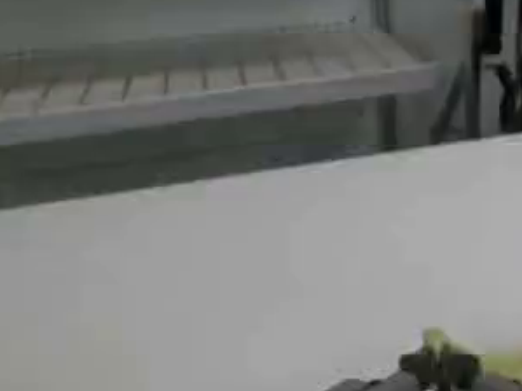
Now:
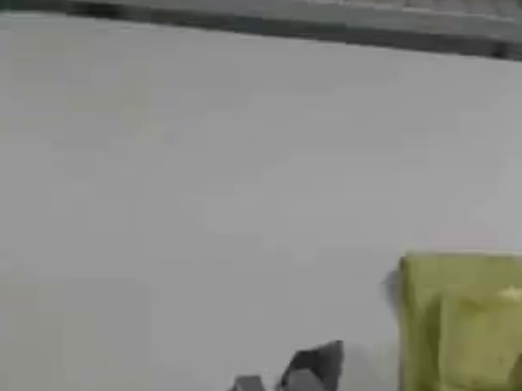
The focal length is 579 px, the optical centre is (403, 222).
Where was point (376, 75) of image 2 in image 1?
[289, 225]
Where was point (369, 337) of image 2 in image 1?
out of view
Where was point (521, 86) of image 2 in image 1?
[476, 185]
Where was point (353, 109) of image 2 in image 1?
[279, 305]
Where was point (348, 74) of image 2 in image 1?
[250, 233]
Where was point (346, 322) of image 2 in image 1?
out of view
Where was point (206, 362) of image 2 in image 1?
out of view
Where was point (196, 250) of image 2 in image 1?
out of view
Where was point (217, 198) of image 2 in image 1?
out of view
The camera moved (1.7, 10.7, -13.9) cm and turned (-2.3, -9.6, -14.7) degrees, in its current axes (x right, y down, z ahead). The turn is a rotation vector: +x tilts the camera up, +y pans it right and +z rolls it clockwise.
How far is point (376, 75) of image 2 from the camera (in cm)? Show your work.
Same point in image 1: (289, 225)
Lens distortion: small
Without the rotation = (289, 225) rotated by (2.3, 9.6, 14.7) degrees = (392, 186)
Disparity in y = 186 − 75 = 111 px
Pixels from centre = 186 − 222 = -36 px
Depth = (focal length × move down − pixels from centre × move ahead) / disparity = (579 × 10.7 − (-36) × (-13.9)) / 111 = (6195.3 − 500.4) / 111 = 5694.9 / 111 = 51.3 cm
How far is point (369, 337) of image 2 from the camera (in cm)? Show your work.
Same point in image 1: out of view, so can't triangulate
Estimated depth ≈ 23.9 cm
